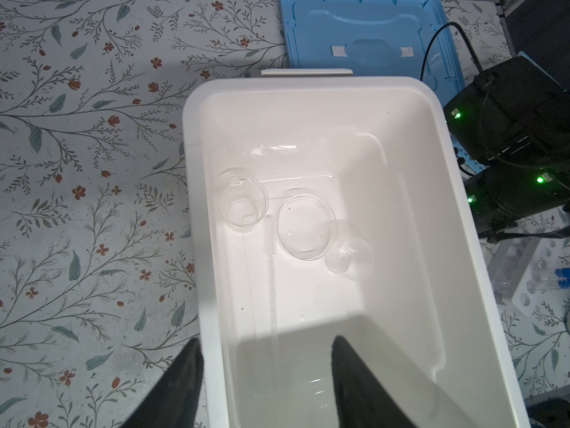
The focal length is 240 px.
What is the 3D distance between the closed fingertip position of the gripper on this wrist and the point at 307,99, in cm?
19.4

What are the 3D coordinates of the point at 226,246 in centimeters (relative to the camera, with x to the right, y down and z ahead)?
(-8.4, 4.2, 33.1)

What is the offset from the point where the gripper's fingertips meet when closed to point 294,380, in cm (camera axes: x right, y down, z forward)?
(2.0, 15.7, 22.9)

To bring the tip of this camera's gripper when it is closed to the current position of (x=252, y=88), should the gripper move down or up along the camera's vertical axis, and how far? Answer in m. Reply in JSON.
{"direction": "up", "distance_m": 0.147}

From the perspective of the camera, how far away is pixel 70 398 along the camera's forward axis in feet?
0.848

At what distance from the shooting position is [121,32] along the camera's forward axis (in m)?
0.350

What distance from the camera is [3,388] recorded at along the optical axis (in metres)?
0.245

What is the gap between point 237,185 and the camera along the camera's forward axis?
1.154 feet

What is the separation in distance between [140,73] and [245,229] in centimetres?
27.2

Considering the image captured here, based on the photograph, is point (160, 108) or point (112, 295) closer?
point (112, 295)

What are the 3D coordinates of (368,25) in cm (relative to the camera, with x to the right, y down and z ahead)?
(15.3, -32.9, 46.4)

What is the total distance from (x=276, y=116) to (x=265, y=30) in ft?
0.921

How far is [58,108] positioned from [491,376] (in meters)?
0.558

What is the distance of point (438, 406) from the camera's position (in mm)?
254

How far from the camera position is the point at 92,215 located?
0.298m

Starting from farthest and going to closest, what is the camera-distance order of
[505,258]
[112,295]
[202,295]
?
1. [505,258]
2. [112,295]
3. [202,295]

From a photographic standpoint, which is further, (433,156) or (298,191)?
(298,191)

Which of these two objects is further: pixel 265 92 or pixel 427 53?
pixel 427 53

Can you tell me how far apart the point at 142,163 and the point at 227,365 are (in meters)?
0.277

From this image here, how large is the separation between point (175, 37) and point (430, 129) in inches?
15.29

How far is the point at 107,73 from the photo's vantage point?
13.15 inches

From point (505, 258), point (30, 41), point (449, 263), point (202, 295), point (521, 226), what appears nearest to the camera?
point (202, 295)

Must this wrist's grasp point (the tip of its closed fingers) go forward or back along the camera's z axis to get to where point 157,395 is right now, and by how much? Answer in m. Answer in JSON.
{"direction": "back", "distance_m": 0.030}

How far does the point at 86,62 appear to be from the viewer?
32.9 centimetres

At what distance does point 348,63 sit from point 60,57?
0.453 meters

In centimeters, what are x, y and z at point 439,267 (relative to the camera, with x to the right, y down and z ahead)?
(14.8, 4.9, 24.5)

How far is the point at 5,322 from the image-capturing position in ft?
0.837
